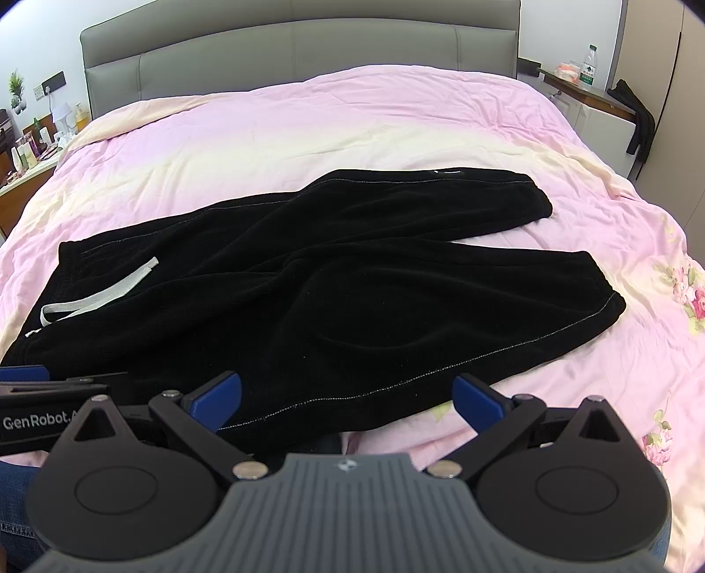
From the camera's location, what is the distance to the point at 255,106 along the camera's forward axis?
0.813m

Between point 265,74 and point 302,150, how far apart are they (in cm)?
67.9

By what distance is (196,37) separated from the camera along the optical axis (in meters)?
0.919

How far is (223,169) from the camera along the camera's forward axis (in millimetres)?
614

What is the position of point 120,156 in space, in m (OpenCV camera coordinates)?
(-0.639, -0.394, 0.699)

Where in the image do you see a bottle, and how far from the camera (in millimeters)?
[586, 70], 906 millimeters

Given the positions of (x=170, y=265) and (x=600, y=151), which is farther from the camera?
(x=600, y=151)

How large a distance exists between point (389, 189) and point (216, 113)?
62.5 centimetres

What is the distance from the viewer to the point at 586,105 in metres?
1.009

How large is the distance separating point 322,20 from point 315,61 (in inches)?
7.43

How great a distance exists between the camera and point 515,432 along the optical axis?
2.76 inches

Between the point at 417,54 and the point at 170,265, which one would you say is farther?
the point at 417,54

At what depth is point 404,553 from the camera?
0.038 metres

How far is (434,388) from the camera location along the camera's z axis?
324 mm

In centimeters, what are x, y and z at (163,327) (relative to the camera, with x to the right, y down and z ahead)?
(-22.5, 3.5, 35.5)

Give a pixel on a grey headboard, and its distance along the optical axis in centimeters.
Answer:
(299, 48), 98.1 centimeters

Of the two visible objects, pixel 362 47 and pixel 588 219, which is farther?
pixel 362 47

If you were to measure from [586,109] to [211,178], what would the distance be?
4.950ft

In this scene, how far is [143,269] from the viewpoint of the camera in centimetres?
42.6
